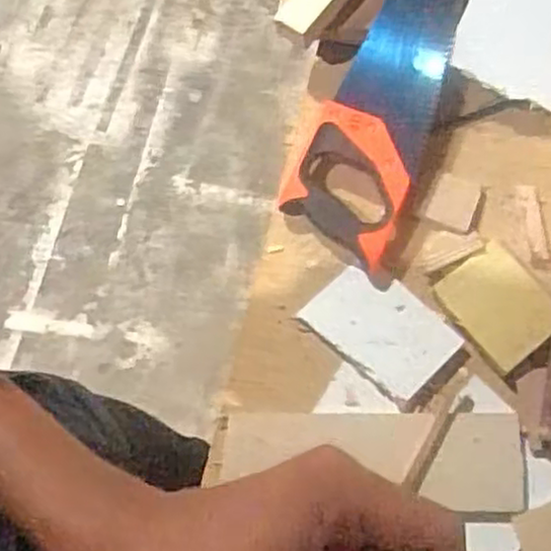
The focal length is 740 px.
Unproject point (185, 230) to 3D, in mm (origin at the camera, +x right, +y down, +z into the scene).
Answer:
(-194, -100, 1625)

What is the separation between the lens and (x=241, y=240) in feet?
5.262

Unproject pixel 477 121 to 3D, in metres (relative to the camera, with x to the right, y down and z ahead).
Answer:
(0.212, -0.163, 0.751)

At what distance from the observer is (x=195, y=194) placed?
1646mm

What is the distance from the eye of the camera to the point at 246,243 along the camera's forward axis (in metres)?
1.601

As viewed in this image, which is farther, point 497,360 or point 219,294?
point 219,294

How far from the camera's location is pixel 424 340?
2.189 ft

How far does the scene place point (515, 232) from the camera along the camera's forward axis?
69.2 cm

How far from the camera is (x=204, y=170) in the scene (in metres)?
1.671

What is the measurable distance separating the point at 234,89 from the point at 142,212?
374 mm

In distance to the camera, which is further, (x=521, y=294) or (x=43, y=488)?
(x=521, y=294)

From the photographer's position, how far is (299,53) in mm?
1694

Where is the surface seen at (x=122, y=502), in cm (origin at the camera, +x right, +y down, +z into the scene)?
(-5.7, 8.6, 29.0)

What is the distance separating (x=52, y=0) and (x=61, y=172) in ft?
1.604

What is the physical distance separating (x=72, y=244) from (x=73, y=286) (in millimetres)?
93

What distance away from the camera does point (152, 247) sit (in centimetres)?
161.1

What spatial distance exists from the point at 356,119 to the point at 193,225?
3.124 feet

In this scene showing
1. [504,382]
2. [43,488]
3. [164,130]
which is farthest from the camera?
[164,130]

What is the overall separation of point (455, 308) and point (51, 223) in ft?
3.865

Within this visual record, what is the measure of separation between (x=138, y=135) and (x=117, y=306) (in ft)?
1.330

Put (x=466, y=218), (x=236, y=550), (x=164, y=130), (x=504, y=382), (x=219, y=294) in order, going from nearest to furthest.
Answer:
1. (x=236, y=550)
2. (x=504, y=382)
3. (x=466, y=218)
4. (x=219, y=294)
5. (x=164, y=130)

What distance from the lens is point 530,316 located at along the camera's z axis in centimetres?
66.2

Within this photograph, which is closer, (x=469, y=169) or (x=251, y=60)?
(x=469, y=169)
